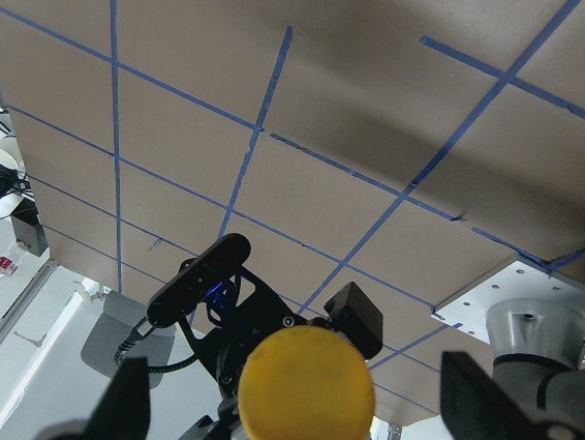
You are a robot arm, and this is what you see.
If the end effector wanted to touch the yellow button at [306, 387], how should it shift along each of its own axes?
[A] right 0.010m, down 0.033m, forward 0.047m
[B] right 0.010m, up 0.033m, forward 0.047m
A
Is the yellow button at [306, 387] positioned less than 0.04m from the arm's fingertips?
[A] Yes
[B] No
B
